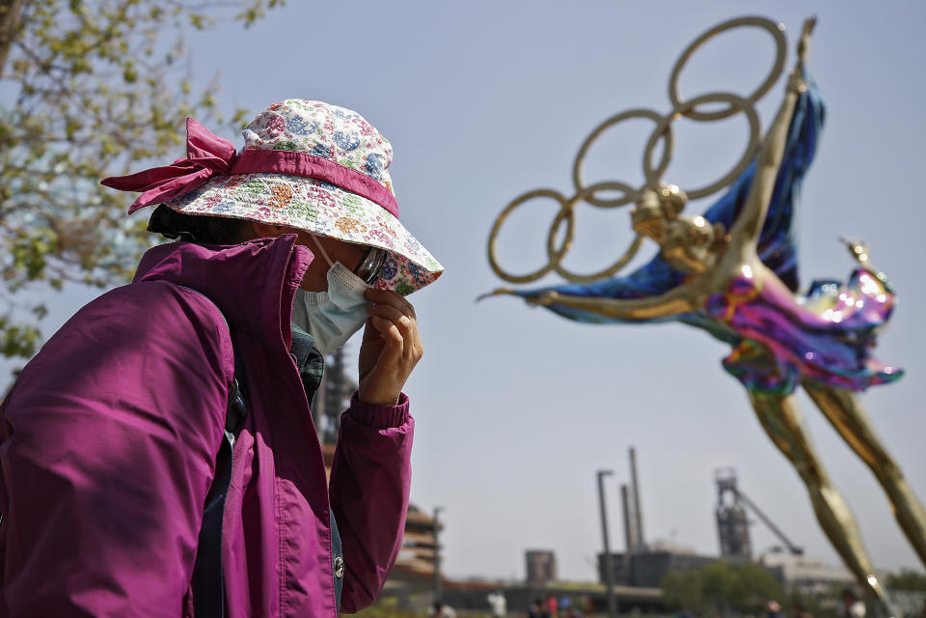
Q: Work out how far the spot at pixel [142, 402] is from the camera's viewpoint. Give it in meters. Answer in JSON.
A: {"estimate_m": 1.47}
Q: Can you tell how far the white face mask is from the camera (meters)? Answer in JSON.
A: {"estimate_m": 1.67}
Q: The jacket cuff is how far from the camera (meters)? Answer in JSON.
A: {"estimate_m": 1.69}
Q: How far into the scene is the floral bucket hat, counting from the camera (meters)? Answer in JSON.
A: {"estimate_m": 1.64}
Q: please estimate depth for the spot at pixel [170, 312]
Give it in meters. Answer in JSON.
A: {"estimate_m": 1.50}
